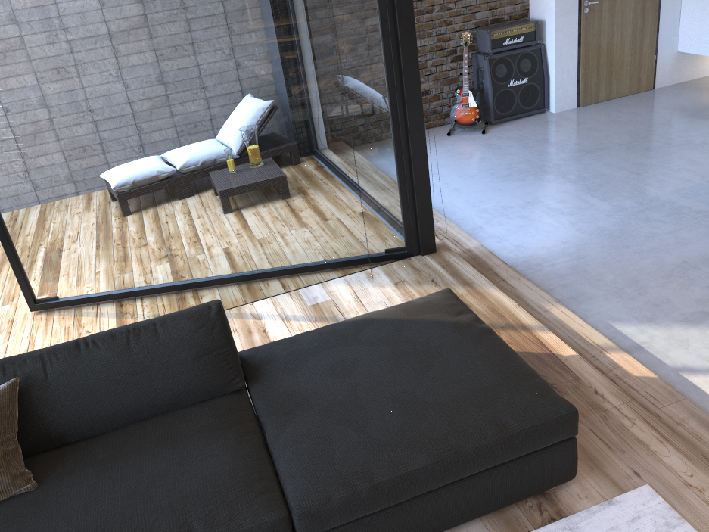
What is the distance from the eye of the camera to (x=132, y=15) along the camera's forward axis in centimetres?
352

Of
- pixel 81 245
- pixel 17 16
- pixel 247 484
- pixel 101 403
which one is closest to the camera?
pixel 247 484

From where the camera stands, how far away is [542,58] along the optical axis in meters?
6.98

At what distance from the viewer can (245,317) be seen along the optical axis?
149 inches

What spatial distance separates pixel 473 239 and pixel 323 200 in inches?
43.6

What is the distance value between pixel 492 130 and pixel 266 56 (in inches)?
149

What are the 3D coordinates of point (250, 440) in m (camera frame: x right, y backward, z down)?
(-0.36, -2.31, 0.60)

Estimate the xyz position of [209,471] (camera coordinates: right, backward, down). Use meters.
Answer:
(-0.47, -2.16, 0.66)

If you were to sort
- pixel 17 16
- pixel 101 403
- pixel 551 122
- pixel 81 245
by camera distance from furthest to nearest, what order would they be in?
pixel 551 122, pixel 81 245, pixel 17 16, pixel 101 403

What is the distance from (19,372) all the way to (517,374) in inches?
69.1

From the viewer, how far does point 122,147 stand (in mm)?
3829

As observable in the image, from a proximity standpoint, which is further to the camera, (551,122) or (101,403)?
(551,122)

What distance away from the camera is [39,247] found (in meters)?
4.09

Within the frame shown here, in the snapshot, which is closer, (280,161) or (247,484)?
(247,484)

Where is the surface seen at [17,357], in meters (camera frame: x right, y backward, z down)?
(-1.19, -2.38, 0.32)

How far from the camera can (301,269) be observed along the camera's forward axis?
13.8ft

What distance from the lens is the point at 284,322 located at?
3.67m

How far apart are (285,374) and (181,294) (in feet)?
6.00

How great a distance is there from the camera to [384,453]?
7.03 feet

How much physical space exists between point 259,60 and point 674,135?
4.15m

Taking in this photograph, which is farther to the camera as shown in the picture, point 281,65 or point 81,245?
point 81,245

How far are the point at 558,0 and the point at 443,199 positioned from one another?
2.72 meters

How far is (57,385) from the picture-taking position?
93.0 inches
